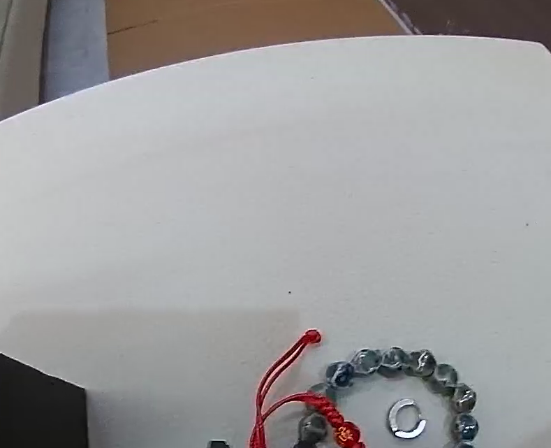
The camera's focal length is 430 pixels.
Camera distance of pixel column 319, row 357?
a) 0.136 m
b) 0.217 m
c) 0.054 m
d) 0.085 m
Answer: a
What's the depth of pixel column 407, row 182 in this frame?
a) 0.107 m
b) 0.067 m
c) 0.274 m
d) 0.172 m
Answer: d
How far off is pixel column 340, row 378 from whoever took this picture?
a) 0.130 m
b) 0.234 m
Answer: a
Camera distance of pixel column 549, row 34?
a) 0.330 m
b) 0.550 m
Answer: b
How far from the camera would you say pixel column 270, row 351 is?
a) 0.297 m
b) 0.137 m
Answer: b
